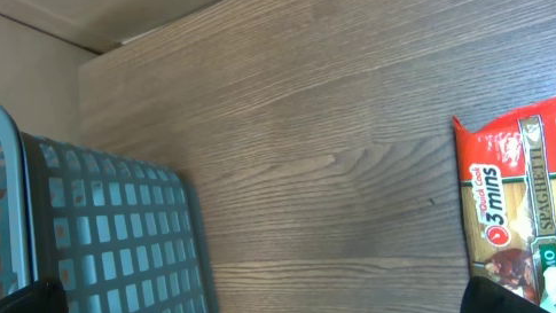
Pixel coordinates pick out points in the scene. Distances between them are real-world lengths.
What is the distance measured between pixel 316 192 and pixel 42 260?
297 millimetres

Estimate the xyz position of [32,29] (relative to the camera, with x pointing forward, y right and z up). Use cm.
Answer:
(66.2, -45.3, 23.5)

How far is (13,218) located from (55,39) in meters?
0.557

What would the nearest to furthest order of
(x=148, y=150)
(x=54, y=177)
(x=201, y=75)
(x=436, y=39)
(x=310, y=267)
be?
(x=54, y=177) < (x=436, y=39) < (x=310, y=267) < (x=201, y=75) < (x=148, y=150)

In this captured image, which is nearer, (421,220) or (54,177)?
(54,177)

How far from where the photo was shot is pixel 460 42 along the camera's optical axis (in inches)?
15.87

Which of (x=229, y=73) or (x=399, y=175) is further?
(x=229, y=73)

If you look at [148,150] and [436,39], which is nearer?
[436,39]

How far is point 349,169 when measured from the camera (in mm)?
445

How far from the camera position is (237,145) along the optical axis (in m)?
0.520

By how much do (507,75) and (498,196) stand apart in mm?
126

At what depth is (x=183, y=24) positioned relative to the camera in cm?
58.4

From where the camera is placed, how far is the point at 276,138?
0.493 meters

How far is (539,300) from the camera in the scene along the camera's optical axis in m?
0.322

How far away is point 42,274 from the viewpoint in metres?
0.275

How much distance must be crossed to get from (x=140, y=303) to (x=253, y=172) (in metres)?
0.215

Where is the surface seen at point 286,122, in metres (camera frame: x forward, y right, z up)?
(0.489, 0.010, 0.045)

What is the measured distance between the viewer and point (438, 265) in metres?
0.394

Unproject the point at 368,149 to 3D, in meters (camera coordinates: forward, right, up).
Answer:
(0.437, 0.104, 0.008)

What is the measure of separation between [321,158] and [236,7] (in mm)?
258

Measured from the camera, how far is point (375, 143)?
434 millimetres

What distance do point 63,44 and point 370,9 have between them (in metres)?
0.596

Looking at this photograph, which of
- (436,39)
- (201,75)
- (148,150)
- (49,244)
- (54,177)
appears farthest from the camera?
(148,150)
